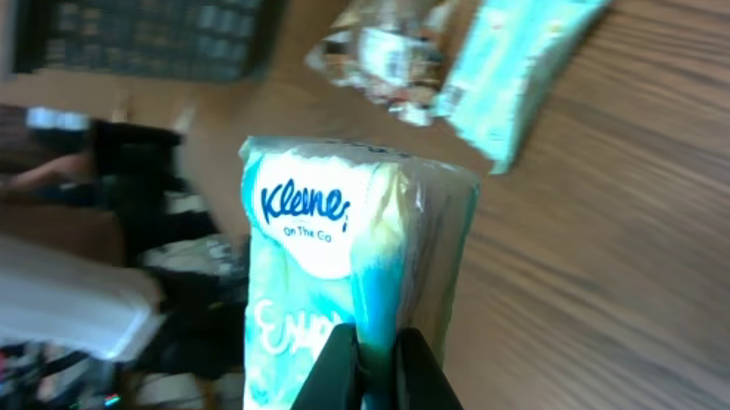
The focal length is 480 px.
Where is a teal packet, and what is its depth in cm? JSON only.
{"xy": [538, 9], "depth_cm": 28.5}
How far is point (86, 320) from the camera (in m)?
0.376
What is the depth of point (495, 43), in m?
0.314
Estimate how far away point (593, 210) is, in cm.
27.9
